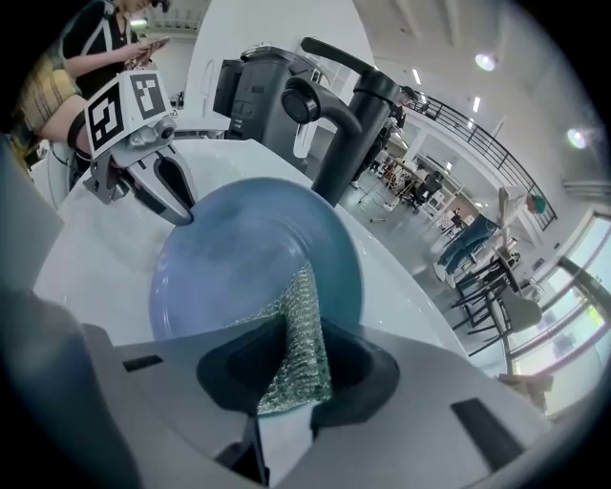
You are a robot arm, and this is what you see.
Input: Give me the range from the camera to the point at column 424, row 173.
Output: 2436 mm
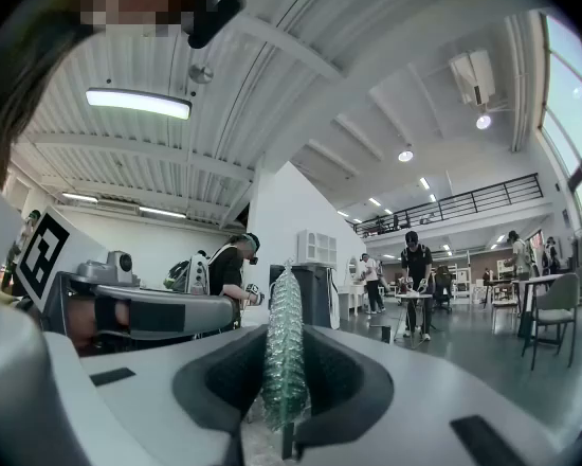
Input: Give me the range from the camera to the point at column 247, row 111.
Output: 1469 mm
